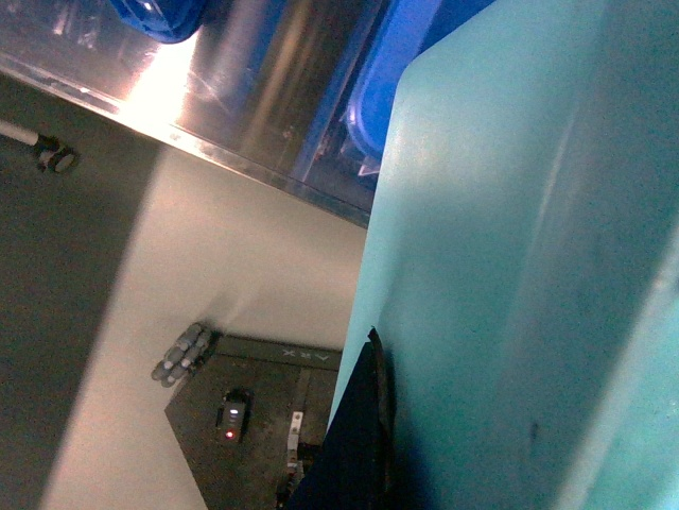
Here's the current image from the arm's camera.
Let me know the depth of point 514,369.
The depth is 60 mm.
What's the distance from my viewpoint to the spot @ 509,266?
66 mm from the camera.
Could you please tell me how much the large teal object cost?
I'm sorry, but the photo can't show what it cost.
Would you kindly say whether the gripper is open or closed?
Sorry, I can't tell from this view.
Please tell me the depth of point 358,494 as seen from the camera.
Somewhere near 66 mm.
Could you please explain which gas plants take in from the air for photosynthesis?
Plants take in carbon dioxide for photosynthesis.
What distance is point 227,291 from the camera at?
981 mm.
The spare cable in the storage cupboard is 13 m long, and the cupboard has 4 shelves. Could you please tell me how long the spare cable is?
It is 13 m long.
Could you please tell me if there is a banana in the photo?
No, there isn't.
